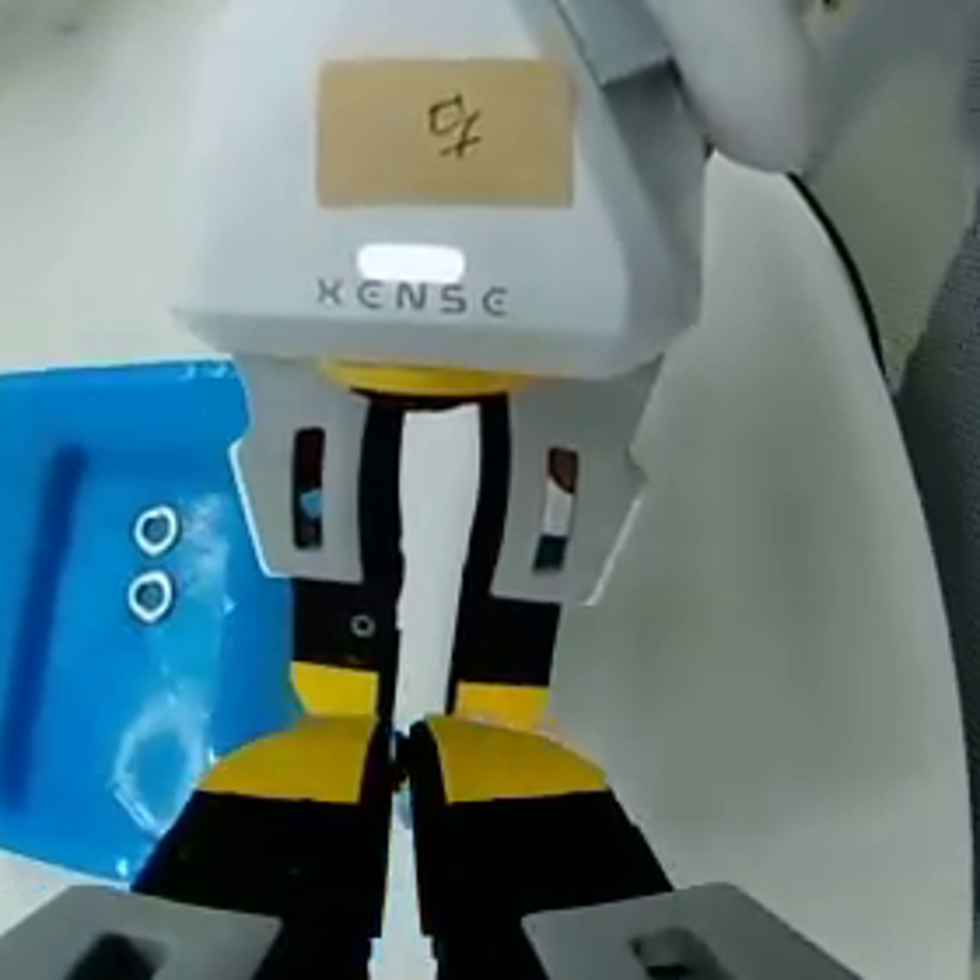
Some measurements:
A ruler laid along the tan label would read about 26 millimetres.
From the lens, the blue container seen at [68, 715] is about 231 millimetres away.
Straight-line distance, the tan label seen at [418, 134] to the blue container seen at [68, 715]: 248 millimetres.
The depth at the tan label is 71 millimetres.
